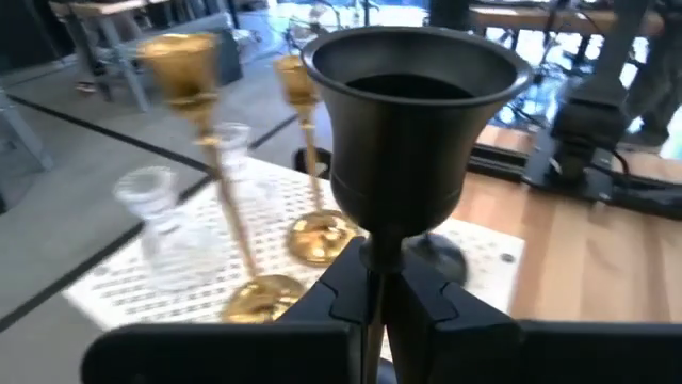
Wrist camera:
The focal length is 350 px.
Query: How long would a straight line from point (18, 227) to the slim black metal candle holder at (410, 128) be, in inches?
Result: 107.9 in or so.
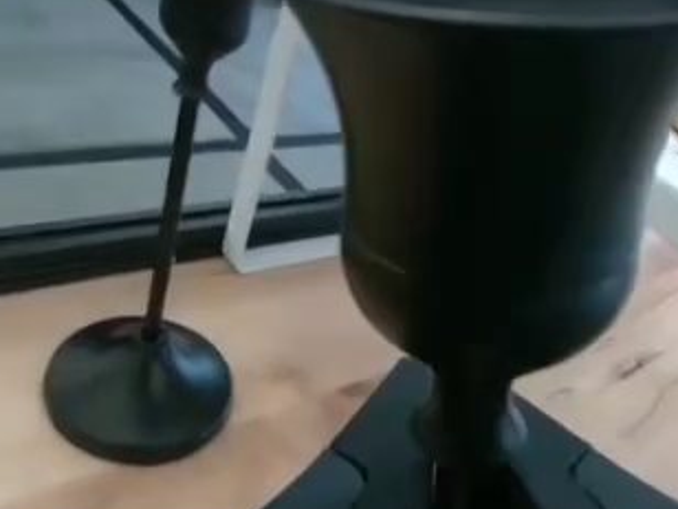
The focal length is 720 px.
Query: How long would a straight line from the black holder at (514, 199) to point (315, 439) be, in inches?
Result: 9.5 in or so.
